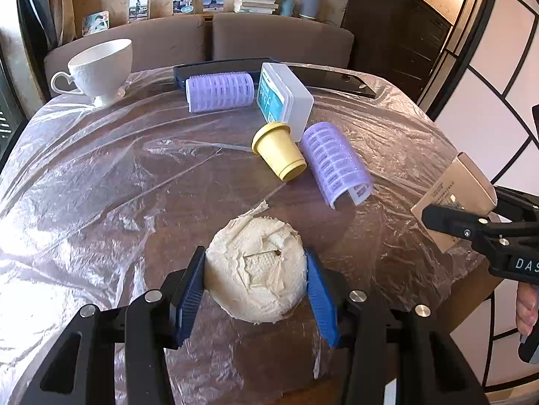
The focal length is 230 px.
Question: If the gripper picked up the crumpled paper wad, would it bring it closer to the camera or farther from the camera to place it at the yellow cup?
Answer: farther

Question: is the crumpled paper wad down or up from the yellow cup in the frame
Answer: down

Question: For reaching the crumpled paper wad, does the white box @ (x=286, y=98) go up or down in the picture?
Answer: down

